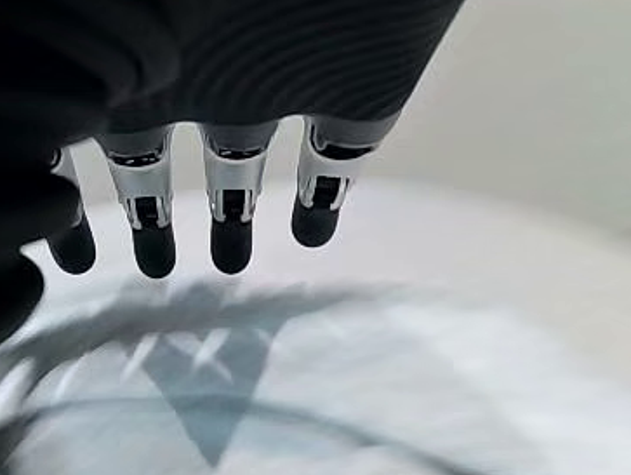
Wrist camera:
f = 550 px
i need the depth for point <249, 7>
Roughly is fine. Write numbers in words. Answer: seven centimetres
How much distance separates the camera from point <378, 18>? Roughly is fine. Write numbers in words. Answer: eight centimetres
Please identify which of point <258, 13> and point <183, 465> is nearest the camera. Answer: point <258, 13>
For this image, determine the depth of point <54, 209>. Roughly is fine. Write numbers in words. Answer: six centimetres
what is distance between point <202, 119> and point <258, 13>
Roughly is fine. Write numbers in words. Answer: three centimetres
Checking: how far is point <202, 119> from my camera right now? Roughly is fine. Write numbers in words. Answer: nine centimetres
